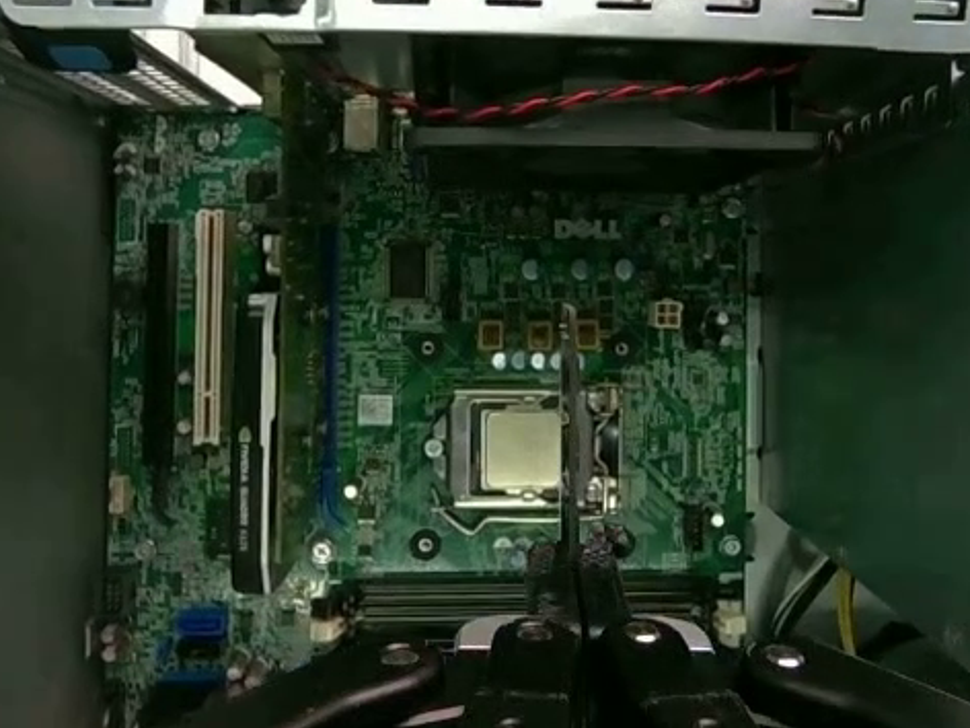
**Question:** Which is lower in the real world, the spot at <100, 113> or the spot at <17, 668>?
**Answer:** The spot at <100, 113> is lower.

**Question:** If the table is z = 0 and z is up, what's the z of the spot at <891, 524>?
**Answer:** Its height is 107 mm.

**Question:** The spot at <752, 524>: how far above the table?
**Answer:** It's 0 mm up.

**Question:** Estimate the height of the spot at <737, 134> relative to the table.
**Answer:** Its height is 155 mm.

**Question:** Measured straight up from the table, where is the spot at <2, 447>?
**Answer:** It's 75 mm up.

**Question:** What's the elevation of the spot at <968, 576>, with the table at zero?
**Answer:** It's 143 mm up.

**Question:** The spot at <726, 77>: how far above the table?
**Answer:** Its height is 160 mm.

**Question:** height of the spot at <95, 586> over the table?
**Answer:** Its height is 17 mm.

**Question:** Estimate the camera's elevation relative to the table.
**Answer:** It's 327 mm up.

